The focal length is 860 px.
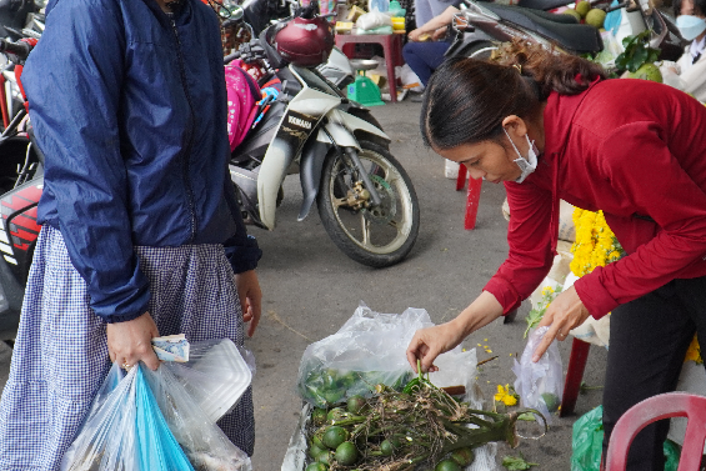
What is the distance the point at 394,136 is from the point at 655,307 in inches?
191

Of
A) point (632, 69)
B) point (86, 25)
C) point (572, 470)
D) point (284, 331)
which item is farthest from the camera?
point (632, 69)

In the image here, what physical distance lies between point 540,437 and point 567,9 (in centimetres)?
697

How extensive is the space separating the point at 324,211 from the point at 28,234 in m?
1.68

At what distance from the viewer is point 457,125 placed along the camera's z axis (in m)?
1.90

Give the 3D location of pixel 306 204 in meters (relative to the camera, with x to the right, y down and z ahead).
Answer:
(-0.24, -0.16, 4.40)

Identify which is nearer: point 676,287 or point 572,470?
point 676,287

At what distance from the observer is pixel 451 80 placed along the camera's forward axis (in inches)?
75.5

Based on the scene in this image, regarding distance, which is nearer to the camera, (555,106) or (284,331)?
(555,106)

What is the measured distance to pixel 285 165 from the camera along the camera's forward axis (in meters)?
4.31

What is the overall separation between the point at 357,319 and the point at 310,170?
1819 millimetres

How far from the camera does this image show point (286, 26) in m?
4.61

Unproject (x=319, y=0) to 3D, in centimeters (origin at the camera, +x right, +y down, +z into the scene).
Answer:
(-37, -255, 925)

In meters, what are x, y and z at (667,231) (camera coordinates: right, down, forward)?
(0.71, -0.01, 1.96)

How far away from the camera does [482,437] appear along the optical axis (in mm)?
2176

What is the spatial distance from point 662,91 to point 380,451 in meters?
1.07

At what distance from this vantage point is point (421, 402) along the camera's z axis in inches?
84.9

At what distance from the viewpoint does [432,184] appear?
5.88 m

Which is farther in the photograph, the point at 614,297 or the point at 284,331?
the point at 284,331

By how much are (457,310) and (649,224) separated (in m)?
2.05

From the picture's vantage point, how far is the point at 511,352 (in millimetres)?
3737

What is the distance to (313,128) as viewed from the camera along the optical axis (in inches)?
171

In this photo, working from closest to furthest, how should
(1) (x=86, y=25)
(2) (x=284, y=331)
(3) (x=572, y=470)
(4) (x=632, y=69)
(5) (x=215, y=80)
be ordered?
(1) (x=86, y=25) → (5) (x=215, y=80) → (3) (x=572, y=470) → (2) (x=284, y=331) → (4) (x=632, y=69)
